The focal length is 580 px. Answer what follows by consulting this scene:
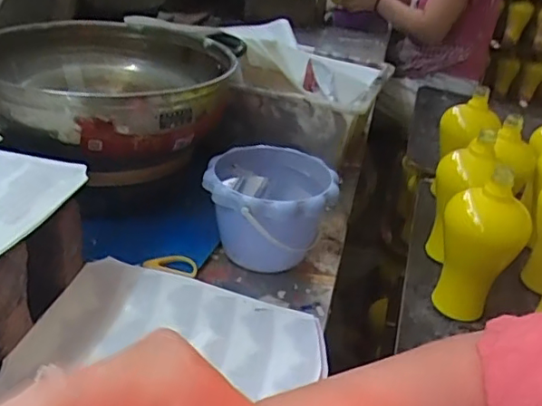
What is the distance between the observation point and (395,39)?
7.920 feet

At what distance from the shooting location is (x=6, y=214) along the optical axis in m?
0.506

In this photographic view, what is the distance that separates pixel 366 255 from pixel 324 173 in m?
0.382

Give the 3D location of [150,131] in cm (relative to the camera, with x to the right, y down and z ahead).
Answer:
(-13.7, -8.1, 65.7)

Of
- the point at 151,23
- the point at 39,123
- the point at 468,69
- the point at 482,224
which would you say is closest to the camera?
the point at 39,123

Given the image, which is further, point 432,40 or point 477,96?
point 432,40

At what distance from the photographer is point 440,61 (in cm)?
222.0

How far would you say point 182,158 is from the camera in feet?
2.419

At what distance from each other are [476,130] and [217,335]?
65.7 centimetres

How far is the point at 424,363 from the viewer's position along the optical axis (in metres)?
0.361

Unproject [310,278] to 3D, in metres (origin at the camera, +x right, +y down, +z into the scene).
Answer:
(0.048, 0.093, 0.707)

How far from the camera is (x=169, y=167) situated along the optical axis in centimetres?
74.0

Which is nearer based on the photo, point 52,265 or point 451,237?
point 52,265

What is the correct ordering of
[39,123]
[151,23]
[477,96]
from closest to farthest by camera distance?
[39,123], [151,23], [477,96]

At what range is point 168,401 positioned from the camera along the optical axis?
0.637 feet

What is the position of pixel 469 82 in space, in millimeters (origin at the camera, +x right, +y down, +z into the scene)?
(768, -469, 2235)

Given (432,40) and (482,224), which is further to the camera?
(432,40)

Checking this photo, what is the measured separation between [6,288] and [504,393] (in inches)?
15.82

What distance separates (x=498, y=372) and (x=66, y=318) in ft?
1.387

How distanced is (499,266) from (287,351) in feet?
1.002

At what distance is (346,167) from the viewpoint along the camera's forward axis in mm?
1021

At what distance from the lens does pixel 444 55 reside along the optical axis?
2.259m

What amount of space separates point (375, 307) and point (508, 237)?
1.991 feet
